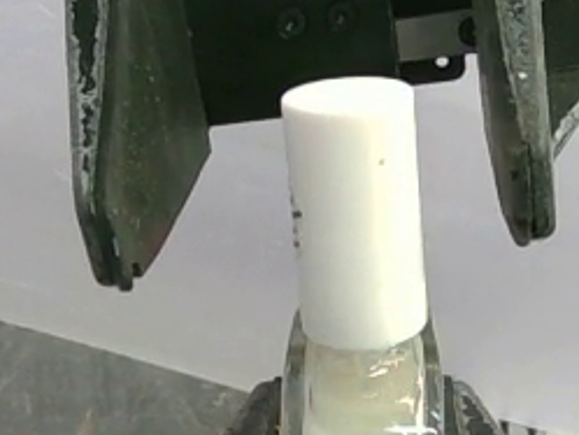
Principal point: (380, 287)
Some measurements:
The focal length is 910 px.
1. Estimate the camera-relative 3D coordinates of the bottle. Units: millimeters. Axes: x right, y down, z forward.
[-2, 12, 113]
